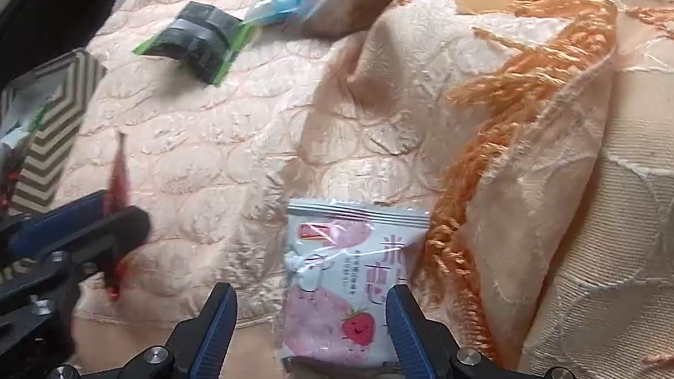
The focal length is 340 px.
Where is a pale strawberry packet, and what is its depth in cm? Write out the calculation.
Pixel: (346, 287)
Edge pixels: (345, 369), (359, 203)
Apparent size = √((359 − 345)² + (369 − 203)²) = 167 px
True size ≈ 7.0 cm
Distance = focal length × true size / apparent size = 340 × 7.0 / 167 = 14.3 cm
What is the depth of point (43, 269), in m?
0.086
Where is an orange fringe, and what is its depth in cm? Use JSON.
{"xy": [531, 73], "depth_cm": 6.6}
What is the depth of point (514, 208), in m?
0.072
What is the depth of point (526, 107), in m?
0.066
